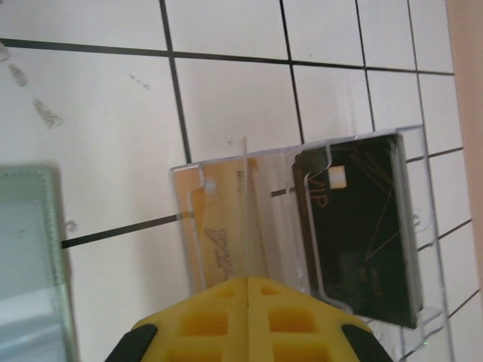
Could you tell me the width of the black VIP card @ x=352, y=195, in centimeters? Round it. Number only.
5
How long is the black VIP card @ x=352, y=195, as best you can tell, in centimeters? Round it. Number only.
9
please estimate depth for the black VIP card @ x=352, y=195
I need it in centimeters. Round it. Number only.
15
